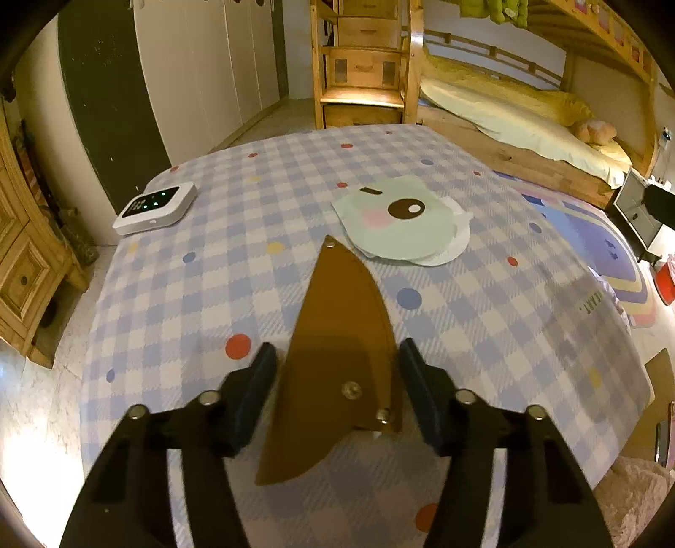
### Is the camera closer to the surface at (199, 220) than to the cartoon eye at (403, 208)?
No

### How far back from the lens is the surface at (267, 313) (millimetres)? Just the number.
142

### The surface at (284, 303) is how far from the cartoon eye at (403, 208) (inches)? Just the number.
4.1

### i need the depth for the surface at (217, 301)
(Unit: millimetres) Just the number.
148

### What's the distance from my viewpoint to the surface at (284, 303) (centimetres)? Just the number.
14.6

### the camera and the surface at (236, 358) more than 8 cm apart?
Yes

